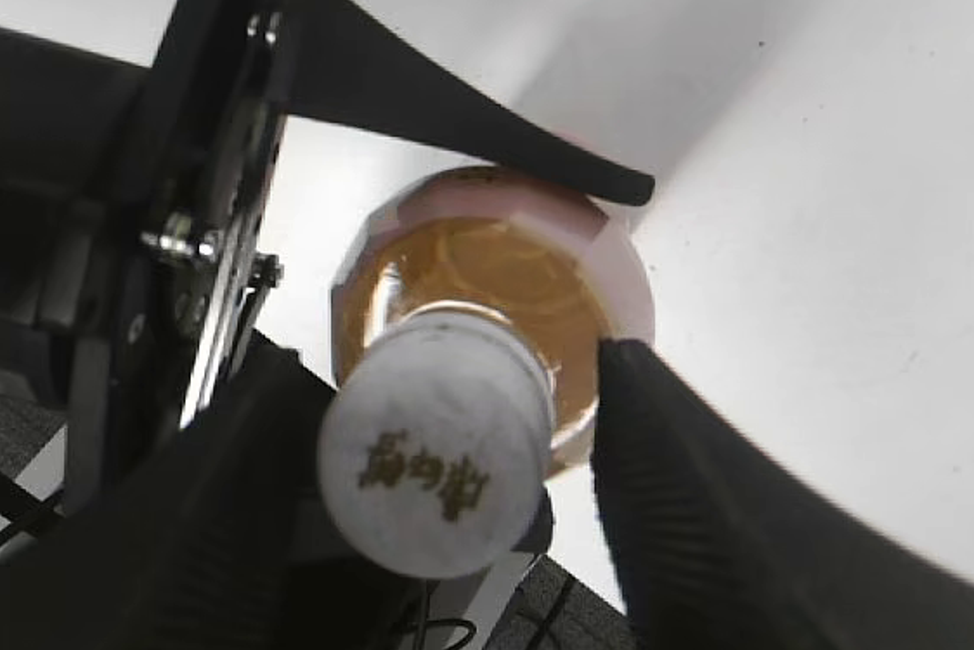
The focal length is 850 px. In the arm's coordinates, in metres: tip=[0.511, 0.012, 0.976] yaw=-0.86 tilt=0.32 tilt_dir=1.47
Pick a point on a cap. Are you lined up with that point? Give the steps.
Cap: at (437, 430)
Where the gripper would land: (450, 408)
Gap right in the image ≈ 0.002 m
Gap up in the image ≈ 0.005 m, ignoring height (the point only appears below the landing spot because of the viewpoint)
Image right, in the arm's axes = (cos(yaw), sin(yaw)) = (cos(-0.86), sin(-0.86)) = (0.652, -0.758)
Image up, in the arm's axes = (-sin(yaw), cos(yaw)) = (0.758, 0.652)
Move = gap right × image right + gap up × image up = 0.002 × (0.652, -0.758) + 0.005 × (0.758, 0.652) = (0.005, 0.002) m
New position = tip + move = (0.511, 0.012) + (0.005, 0.002) = (0.516, 0.014) m
Distance to move = √(0.005² + 0.002²) = 0.005 m
Lined up (within 0.02 m)? 0.005 < 0.02, so yes
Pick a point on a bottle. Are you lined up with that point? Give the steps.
Bottle: at (479, 288)
Where the gripper would land: (450, 408)
Gap right in the image ≈ 0.001 m
Gap up in the image ≈ 0.011 m
Image right, in the arm's axes = (cos(yaw), sin(yaw)) = (cos(-0.86), sin(-0.86)) = (0.652, -0.758)
Image up, in the arm's axes = (-sin(yaw), cos(yaw)) = (0.758, 0.652)
Move = gap right × image right + gap up × image up = 0.001 × (0.652, -0.758) + 0.011 × (0.758, 0.652) = (0.009, 0.006) m
New position = tip + move = (0.511, 0.012) + (0.009, 0.006) = (0.520, 0.018) m
Distance to move = √(0.009² + 0.006²) = 0.011 m
Lined up (within 0.02 m)? 0.011 < 0.02, so yes
